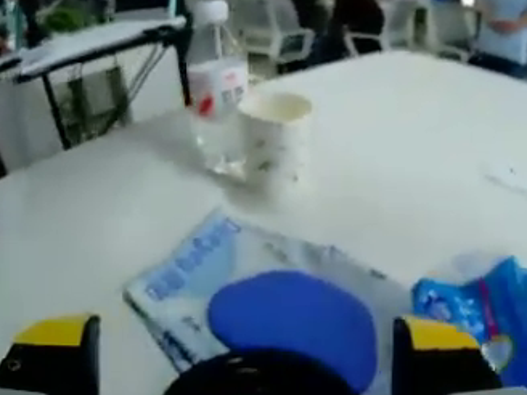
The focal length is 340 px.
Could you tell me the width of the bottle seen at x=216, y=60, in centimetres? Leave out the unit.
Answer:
5.6
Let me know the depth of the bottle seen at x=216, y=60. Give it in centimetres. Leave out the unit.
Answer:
31.2
